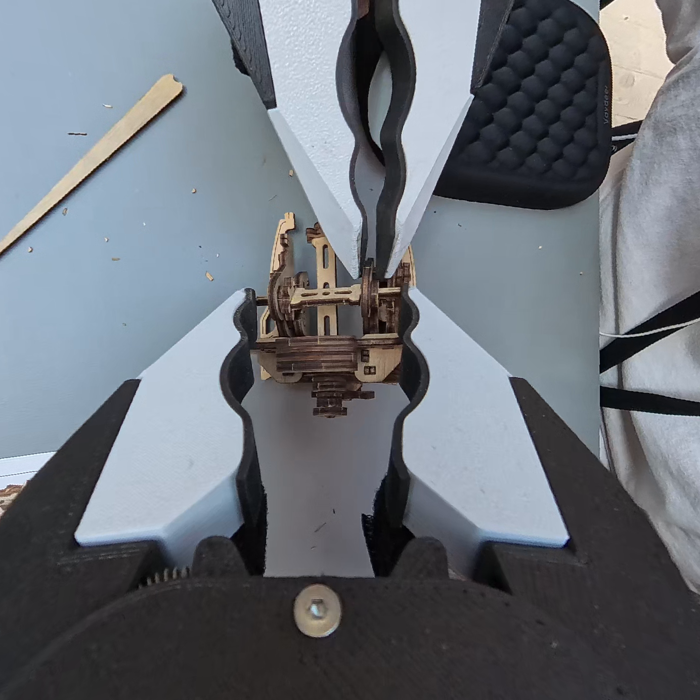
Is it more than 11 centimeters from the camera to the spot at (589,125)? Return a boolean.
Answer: true
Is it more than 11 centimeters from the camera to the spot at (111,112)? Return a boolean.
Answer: true
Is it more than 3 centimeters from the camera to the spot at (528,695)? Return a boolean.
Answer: true
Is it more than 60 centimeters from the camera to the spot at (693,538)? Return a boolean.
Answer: false
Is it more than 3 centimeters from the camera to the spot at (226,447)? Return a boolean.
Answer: true
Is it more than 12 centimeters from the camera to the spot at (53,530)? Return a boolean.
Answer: false
